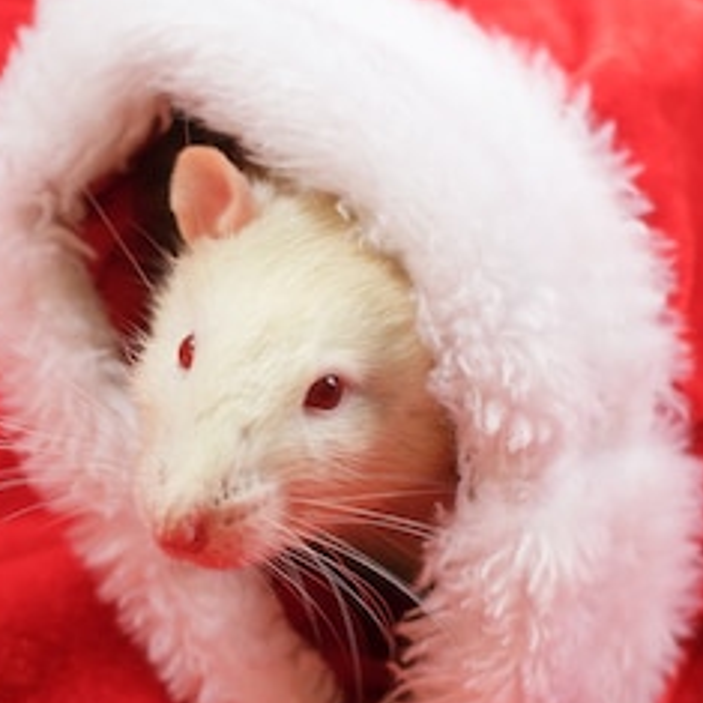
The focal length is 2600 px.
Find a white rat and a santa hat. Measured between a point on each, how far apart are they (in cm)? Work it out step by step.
White rat: pixel (288, 396), depth ~ 35.6 cm
Santa hat: pixel (486, 318), depth ~ 34.6 cm
Offset across the image ~ 2.7 cm
Depth offset = 35.6 - 34.6 = 1.0 cm
Distance = sqrt(offset across the image**2 + depth offset**2) = sqrt(2.7**2 + 1.0**2) = 2.9 cm
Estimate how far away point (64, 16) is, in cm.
38.8
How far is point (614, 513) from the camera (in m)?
0.36
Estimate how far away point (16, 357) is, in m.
0.40
